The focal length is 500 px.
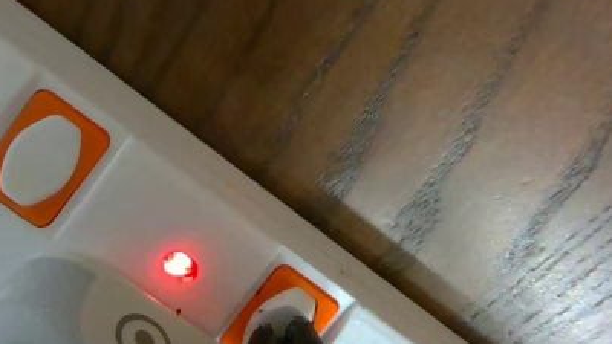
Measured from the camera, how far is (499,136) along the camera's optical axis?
10.2 cm

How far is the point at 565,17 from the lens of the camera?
92 millimetres

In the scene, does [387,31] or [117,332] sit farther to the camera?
[387,31]

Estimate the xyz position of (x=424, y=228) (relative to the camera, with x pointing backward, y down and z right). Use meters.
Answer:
(-0.111, 0.012, 0.026)

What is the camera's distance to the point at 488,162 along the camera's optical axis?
0.10m

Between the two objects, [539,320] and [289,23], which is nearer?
[289,23]

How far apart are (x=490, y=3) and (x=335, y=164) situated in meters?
0.04

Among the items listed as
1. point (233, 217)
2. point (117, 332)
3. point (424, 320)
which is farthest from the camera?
point (424, 320)

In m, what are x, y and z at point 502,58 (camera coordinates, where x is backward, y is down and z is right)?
(-0.095, -0.021, 0.036)

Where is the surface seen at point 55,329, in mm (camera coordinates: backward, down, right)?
(-66, 22, -35)

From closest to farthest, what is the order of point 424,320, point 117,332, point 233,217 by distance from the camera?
point 117,332 < point 233,217 < point 424,320

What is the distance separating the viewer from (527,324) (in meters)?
0.12

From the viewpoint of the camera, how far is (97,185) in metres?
0.09

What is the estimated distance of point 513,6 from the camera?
0.302 ft

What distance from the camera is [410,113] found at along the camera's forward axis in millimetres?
100

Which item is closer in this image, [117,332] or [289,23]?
[117,332]

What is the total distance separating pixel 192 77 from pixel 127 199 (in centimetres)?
2.8

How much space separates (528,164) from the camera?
0.10m

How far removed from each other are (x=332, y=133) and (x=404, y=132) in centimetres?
1.4

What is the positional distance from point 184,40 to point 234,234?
1.55 inches

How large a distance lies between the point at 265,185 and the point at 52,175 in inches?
1.70

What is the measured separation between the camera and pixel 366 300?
0.10 m

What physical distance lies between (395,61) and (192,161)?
43mm
